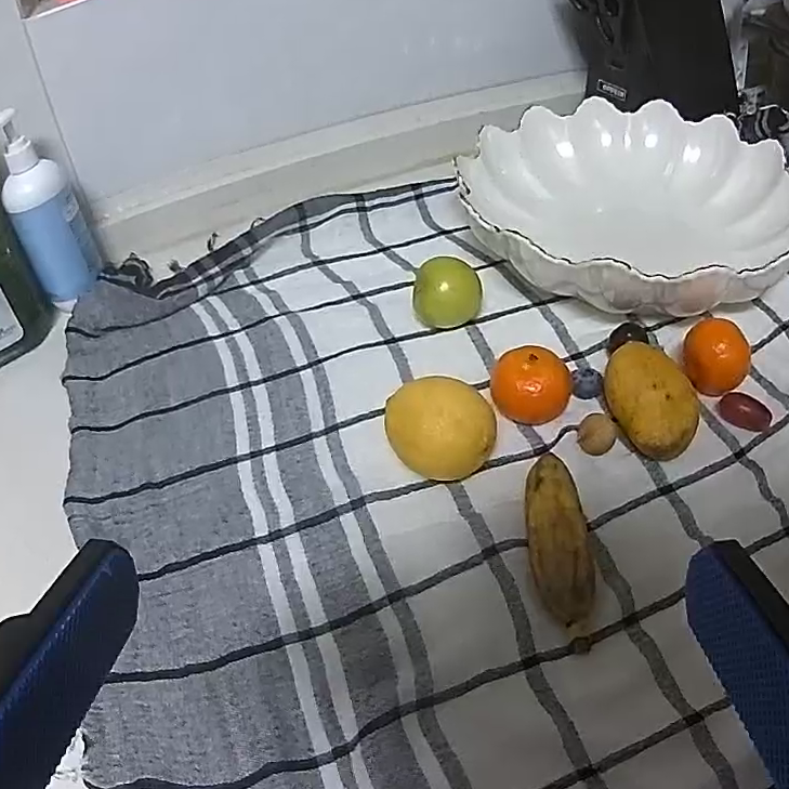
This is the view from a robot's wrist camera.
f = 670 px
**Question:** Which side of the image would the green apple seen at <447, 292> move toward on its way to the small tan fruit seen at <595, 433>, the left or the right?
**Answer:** Right

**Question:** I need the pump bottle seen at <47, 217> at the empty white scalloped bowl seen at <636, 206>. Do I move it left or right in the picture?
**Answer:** Right

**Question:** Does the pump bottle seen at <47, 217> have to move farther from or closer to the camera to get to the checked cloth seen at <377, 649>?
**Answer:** Closer

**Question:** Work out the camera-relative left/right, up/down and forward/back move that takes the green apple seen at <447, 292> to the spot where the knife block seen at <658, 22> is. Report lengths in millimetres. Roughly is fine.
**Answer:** 201mm to the right, 261mm up and 83mm forward

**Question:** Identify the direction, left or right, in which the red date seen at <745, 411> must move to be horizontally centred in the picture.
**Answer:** Left

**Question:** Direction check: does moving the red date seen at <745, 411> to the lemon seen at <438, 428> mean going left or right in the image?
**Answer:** Left

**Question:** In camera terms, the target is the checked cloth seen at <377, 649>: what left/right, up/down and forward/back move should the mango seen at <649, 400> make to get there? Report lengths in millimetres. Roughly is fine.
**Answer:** 148mm to the left, 115mm down and 56mm back

